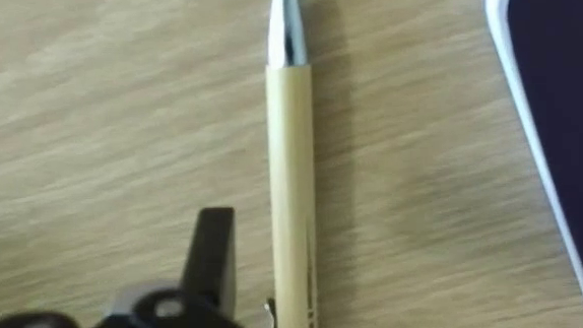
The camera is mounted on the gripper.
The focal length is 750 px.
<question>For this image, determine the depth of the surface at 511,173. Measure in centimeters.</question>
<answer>18.9 cm.</answer>
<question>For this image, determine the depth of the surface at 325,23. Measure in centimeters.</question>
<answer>18.0 cm.</answer>
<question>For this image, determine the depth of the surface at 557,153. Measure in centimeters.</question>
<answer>17.8 cm.</answer>
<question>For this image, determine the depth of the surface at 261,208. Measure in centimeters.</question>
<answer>19.2 cm.</answer>
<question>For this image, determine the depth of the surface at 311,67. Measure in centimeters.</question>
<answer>18.3 cm.</answer>
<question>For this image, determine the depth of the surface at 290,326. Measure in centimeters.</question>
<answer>19.6 cm.</answer>
